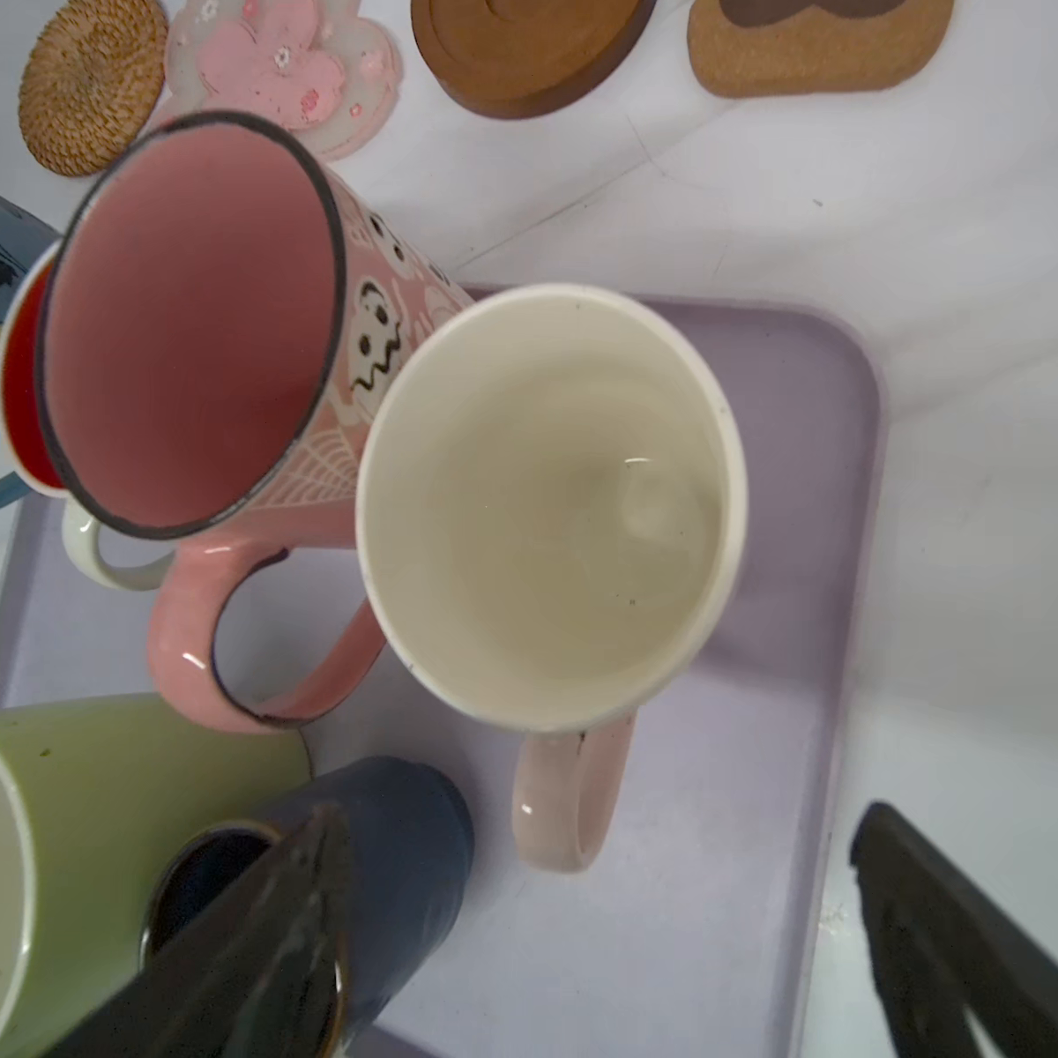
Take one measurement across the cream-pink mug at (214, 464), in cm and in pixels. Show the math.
Actual size ≈ 11.3 cm
Opposite edges: (158, 690), (296, 142)
Apparent size = √((296 − 158)² + (690 − 142)²) = 565 px
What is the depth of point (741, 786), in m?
0.19
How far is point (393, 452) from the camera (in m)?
0.13
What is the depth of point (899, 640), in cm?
18.6
